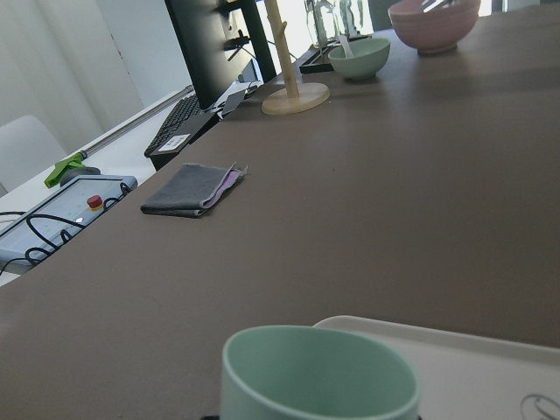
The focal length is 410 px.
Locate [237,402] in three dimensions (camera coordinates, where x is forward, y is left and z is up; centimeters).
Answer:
(13.7, 1.4, -6.5)

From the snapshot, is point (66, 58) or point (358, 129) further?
point (66, 58)

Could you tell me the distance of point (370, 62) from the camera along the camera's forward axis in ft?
2.739

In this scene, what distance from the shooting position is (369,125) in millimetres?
676

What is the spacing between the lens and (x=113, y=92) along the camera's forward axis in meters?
2.278

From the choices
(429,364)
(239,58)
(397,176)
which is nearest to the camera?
(429,364)

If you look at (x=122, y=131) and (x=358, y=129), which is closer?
(x=358, y=129)

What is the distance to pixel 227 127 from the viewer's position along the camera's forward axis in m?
0.846

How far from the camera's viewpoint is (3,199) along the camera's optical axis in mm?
1137

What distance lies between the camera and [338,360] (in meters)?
0.177

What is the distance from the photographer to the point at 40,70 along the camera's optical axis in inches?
86.34

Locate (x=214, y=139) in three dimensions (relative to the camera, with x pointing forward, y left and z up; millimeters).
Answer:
(808, 130, 143)

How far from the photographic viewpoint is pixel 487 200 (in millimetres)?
441

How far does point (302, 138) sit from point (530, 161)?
34.6cm

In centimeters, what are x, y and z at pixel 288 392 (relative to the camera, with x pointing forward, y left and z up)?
(17.6, -0.4, -7.8)

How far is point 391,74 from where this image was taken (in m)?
0.854

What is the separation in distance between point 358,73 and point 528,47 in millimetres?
327

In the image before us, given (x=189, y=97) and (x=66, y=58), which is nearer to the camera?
(x=189, y=97)

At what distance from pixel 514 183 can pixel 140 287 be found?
44.1cm

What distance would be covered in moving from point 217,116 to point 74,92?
162.7cm

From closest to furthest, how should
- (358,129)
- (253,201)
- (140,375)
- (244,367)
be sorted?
(244,367) < (140,375) < (253,201) < (358,129)

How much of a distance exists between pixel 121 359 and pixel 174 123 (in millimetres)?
949

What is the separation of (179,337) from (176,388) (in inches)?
2.20
